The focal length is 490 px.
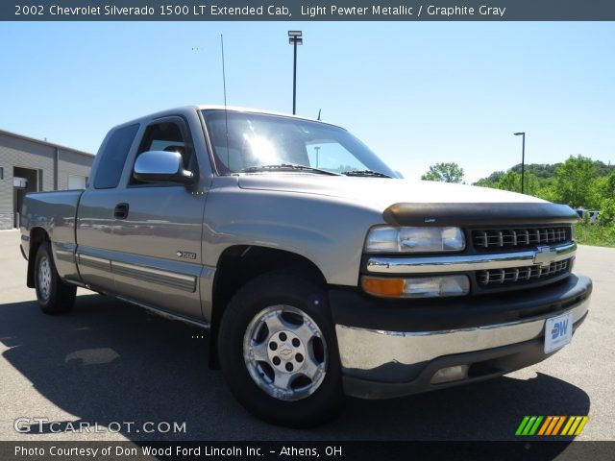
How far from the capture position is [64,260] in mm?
4770

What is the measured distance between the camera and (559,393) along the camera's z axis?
3180 millimetres

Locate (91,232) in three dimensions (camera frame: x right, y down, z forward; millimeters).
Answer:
(-1875, 21, 4266)

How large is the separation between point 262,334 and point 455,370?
1033 millimetres

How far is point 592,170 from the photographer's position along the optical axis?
6178 centimetres

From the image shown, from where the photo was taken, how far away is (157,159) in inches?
122

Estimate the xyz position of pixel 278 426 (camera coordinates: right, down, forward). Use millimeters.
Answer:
(-155, 1040, 2596)

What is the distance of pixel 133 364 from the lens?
364cm

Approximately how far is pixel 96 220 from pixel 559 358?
400cm

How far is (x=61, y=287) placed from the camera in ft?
16.8

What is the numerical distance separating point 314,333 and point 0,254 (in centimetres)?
1276

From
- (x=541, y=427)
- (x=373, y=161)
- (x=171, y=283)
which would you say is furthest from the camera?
(x=373, y=161)

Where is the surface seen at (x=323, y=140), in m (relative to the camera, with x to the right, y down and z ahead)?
(0.13, -0.73, 3.97)

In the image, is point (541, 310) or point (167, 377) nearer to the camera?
point (541, 310)

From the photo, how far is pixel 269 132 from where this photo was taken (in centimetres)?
352

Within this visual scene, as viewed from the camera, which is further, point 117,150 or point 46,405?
point 117,150

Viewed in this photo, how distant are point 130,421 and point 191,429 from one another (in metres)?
0.37

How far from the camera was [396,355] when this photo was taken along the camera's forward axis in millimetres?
2123

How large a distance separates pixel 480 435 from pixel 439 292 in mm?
926

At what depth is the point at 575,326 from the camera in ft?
9.32

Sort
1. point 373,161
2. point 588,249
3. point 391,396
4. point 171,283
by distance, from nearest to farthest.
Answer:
point 391,396, point 171,283, point 373,161, point 588,249

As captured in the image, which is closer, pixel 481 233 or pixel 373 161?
pixel 481 233

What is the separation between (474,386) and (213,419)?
1719mm
